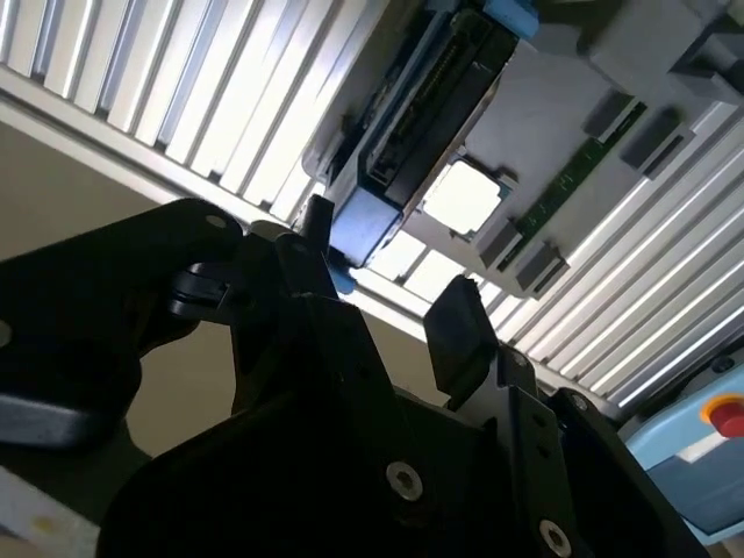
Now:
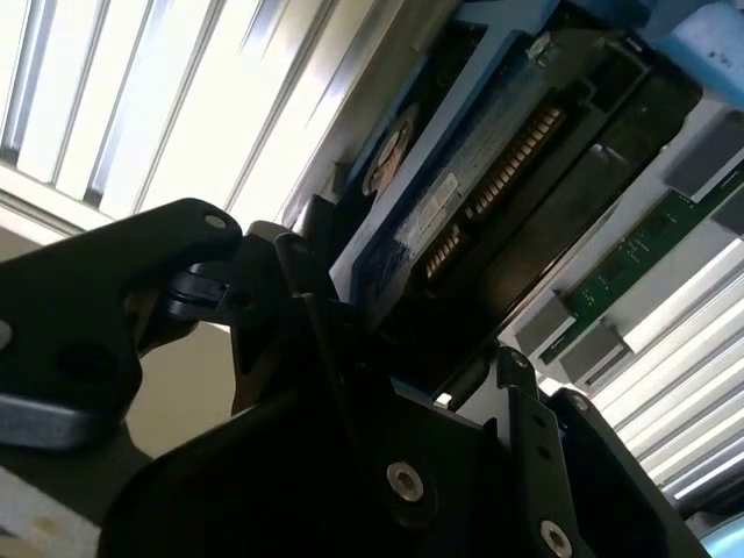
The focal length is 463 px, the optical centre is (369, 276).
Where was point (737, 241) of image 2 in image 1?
[645, 177]
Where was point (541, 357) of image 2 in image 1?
[498, 268]
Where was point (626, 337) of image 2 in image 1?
[569, 259]
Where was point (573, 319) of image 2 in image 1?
[521, 235]
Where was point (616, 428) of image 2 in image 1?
[569, 339]
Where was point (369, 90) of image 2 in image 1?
[365, 63]
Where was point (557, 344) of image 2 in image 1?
[509, 257]
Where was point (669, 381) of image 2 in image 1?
[607, 297]
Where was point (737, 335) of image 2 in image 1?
[656, 256]
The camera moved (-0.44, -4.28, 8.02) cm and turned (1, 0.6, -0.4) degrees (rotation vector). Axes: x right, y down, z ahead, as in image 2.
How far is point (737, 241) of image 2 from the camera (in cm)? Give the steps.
Match in image 1: (645, 177)
Lens distortion: small
Corrected for the turn = (645, 177) rotated by (-1, -0.6, 0.4) degrees = (638, 188)
Shift in x = 638 − 737 = -99 px
Pixels from centre = 638 − 369 = 269 px
Depth = (focal length × move right − pixels from centre × move ahead) ÷ shift = (463 × (-0.44) − 269 × 8.02) ÷ (-99) = (-203.72 − 2157.38) ÷ (-99) = -2361.1 ÷ (-99) = 23.8 cm
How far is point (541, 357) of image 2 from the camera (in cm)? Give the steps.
Match in image 1: (498, 268)
Lens distortion: small
Corrected for the turn = (498, 268) rotated by (-1, -0.6, 0.4) degrees = (493, 277)
Shift in y = 277 − 357 = -80 px
Pixels from centre = 277 − 276 = 1 px
Depth = (focal length × move down − pixels from centre × move ahead) ÷ shift = (463 × (-4.28) − 1 × 8.02) ÷ (-80) = (-1981.64 − 8.02) ÷ (-80) = -1989.66 ÷ (-80) = 24.9 cm
